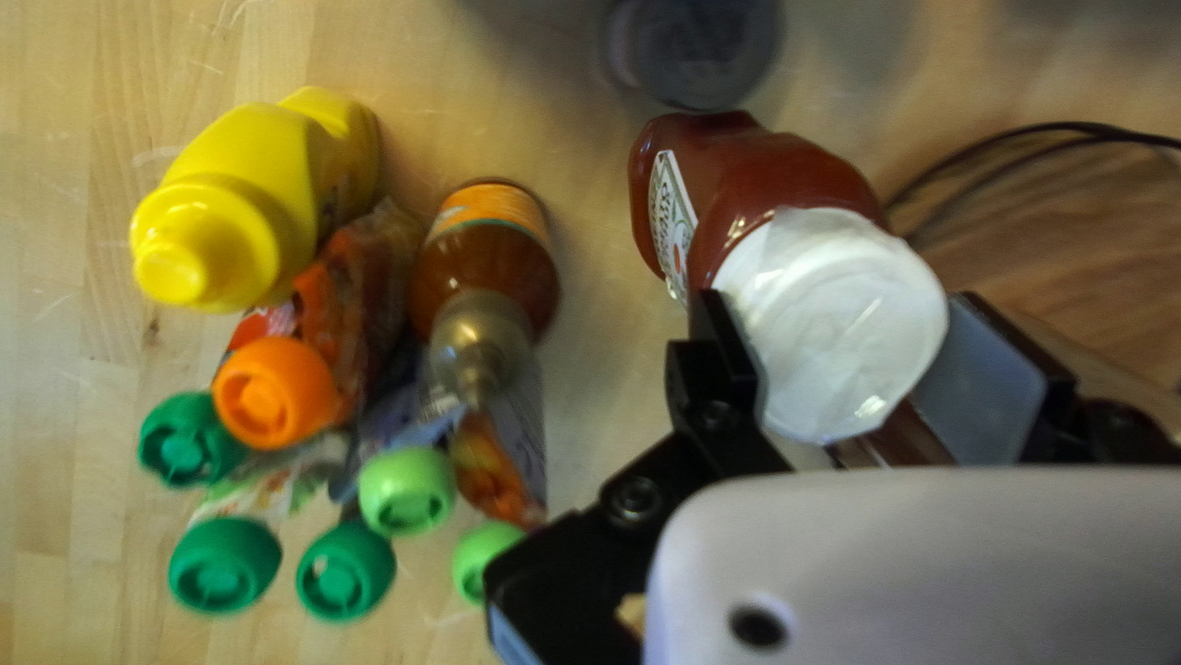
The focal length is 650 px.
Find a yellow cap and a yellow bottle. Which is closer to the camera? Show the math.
Yellow cap: pixel (203, 222), depth ≈ 17.7 cm
Yellow bottle: pixel (272, 176), depth ≈ 20.0 cm
Compare the depths: 17.7 < 20.0
Closer: yellow cap
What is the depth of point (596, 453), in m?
0.394
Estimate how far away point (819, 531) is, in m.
0.082
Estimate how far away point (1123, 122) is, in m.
0.340
